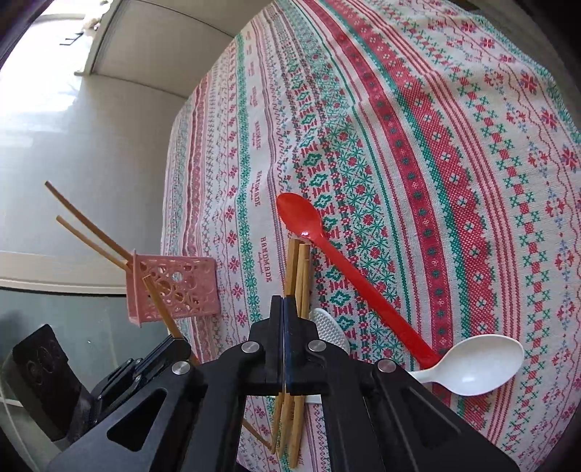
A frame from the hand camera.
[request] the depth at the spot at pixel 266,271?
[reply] About 19.8 cm from the camera.
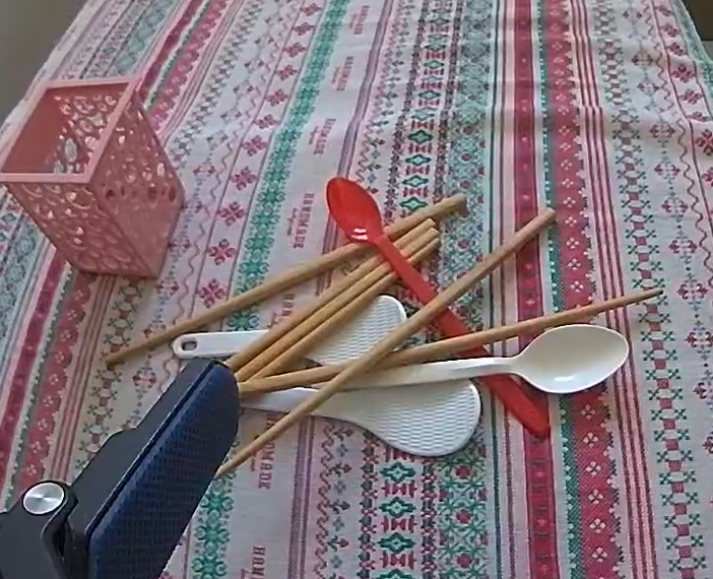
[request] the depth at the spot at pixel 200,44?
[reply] About 50.4 cm from the camera.
